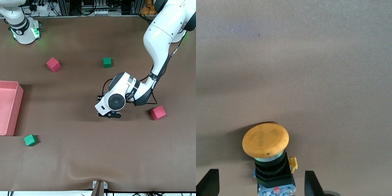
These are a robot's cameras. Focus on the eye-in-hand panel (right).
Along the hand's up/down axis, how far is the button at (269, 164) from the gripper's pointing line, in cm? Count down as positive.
-2.3
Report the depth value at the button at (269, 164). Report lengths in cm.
14.9
